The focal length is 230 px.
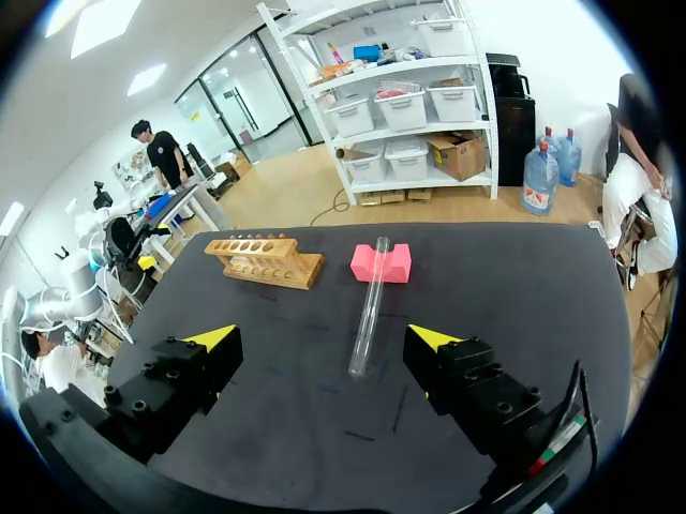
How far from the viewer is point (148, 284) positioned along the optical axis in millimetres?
1630

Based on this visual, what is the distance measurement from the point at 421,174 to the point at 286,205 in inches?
56.92

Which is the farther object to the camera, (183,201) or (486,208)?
(183,201)

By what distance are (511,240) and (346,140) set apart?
4.504ft

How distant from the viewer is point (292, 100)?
9.761 feet

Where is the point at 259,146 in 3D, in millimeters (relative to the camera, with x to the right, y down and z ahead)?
(-1481, -2211, 4339)

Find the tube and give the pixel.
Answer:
(370, 305)

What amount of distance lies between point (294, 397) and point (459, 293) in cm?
25.7

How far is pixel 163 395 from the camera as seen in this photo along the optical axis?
4.3 centimetres

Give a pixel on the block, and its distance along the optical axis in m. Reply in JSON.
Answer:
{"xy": [400, 267], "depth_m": 0.290}

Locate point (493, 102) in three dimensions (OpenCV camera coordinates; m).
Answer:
(0.940, -0.843, 0.826)

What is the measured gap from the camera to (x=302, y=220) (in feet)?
6.645

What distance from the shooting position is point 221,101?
11.149ft

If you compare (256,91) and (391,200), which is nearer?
(391,200)

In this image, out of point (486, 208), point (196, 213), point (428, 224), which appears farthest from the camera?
point (196, 213)

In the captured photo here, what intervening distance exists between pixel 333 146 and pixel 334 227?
1239mm

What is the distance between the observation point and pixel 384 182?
1.579 m

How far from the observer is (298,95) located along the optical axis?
2.923 m

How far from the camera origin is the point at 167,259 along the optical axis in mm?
1441
